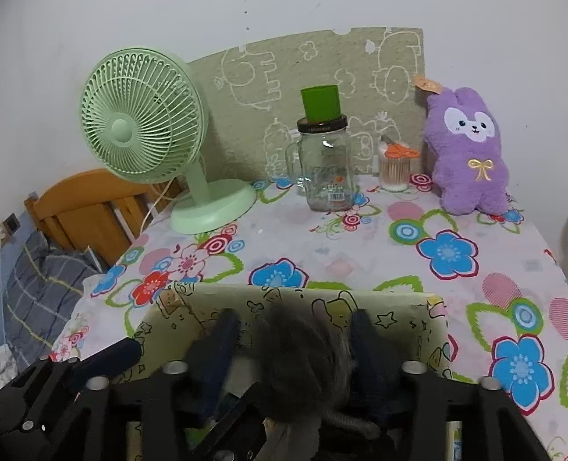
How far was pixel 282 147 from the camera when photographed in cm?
52.3

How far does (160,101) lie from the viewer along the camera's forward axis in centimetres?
28.7

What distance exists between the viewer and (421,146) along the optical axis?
17.56 inches

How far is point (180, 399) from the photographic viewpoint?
0.065 metres

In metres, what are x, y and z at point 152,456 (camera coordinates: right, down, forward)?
(-0.030, 0.050, 0.039)

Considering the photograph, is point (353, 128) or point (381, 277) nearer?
point (381, 277)

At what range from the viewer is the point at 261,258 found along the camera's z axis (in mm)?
358

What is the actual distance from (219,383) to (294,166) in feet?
1.641

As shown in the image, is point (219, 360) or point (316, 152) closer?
point (219, 360)

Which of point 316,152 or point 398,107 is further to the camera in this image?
point 398,107

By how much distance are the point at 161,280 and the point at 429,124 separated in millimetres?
478

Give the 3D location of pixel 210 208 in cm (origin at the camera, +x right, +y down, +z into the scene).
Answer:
(-12.9, -3.9, 46.3)

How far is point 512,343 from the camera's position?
0.564 feet

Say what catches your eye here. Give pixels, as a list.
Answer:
- grey cloth (304, 364)
- thick grey cord (350, 423)

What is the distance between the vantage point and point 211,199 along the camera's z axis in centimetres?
48.8

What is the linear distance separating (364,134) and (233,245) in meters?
0.310

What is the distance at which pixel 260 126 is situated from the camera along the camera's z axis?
0.507m

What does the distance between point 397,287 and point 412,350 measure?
124mm
